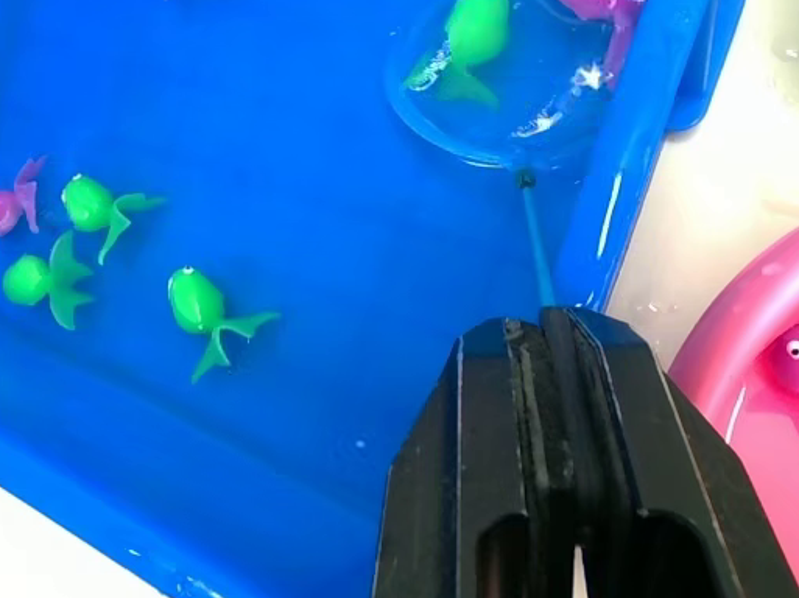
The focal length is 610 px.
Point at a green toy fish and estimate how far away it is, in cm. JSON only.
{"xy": [33, 279], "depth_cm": 22.2}
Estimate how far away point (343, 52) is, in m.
0.201
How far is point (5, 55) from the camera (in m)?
0.238
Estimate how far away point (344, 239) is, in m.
0.196
